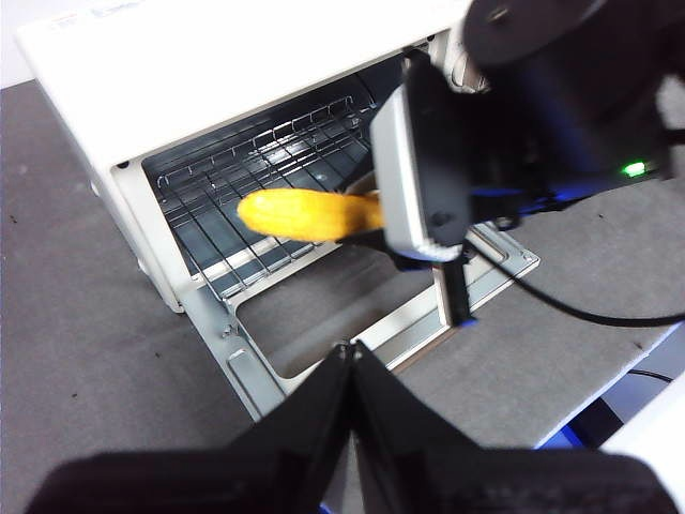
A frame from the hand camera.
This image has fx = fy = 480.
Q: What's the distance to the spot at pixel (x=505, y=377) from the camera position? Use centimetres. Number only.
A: 42.6
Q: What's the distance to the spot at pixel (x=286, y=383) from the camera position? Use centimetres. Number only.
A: 40.4
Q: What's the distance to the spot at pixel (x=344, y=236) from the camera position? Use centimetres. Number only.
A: 28.2
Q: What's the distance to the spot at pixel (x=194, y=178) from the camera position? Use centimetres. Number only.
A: 52.5
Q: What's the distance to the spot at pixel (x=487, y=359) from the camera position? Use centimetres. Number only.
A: 43.7
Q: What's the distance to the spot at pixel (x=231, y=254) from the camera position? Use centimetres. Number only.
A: 44.7
